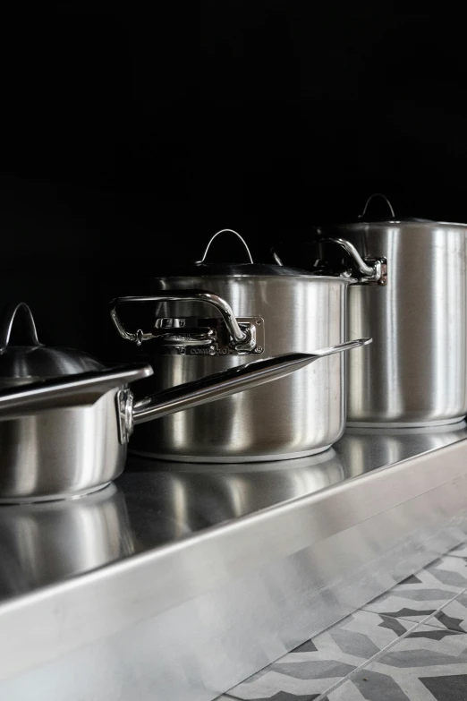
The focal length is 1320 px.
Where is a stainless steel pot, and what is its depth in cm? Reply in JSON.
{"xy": [231, 339], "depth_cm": 135.4}
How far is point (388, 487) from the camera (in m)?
1.384
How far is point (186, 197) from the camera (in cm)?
170.5
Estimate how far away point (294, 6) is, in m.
1.616
